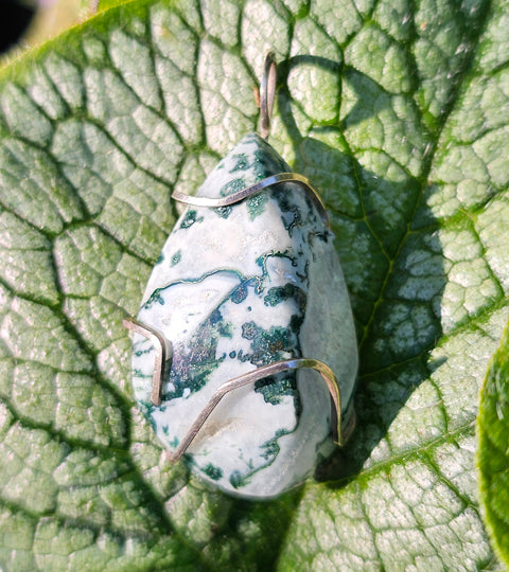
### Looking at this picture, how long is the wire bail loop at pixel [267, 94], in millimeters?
10 millimeters

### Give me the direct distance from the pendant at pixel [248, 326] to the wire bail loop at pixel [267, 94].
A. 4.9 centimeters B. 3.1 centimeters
B. 3.1 centimeters

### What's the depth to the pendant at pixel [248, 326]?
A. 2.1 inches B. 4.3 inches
B. 4.3 inches

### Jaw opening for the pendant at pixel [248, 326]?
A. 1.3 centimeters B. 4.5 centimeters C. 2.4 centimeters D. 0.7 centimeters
C. 2.4 centimeters

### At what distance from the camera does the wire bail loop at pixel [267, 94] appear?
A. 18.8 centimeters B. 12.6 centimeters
B. 12.6 centimeters

